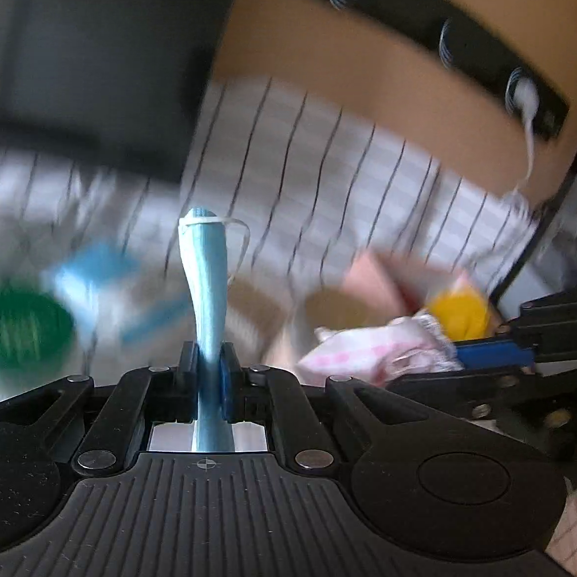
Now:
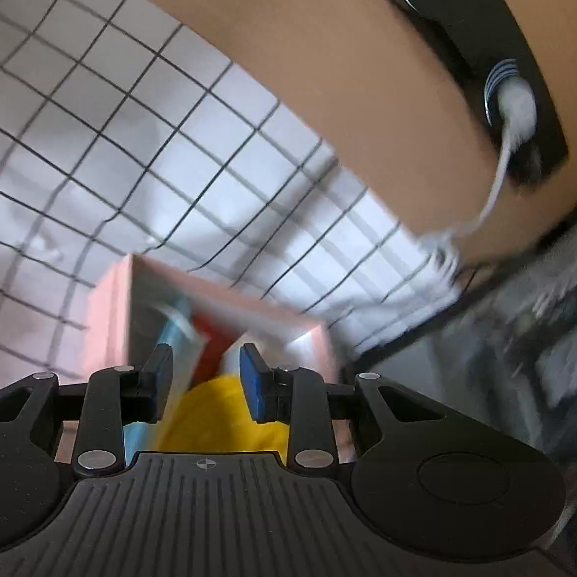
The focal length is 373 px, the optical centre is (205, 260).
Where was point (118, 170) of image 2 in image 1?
[333, 203]
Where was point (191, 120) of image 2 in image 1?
[364, 163]
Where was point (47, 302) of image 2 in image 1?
hidden
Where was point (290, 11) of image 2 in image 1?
[397, 84]
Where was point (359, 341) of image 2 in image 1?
[486, 285]
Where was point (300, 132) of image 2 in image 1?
[420, 154]
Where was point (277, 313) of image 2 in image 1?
[440, 268]
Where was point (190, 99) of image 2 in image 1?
[360, 151]
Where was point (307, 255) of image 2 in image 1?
[442, 231]
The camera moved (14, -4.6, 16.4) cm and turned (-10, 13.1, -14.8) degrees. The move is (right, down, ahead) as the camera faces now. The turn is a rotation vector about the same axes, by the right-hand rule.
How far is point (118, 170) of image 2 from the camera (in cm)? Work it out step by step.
In image 1: (333, 203)
Lens distortion: too large to triangulate
Depth by eye ≈ 26.1 cm
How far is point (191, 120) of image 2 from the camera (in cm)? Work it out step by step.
In image 1: (364, 163)
Lens distortion: too large to triangulate
Depth by eye ≈ 26.0 cm
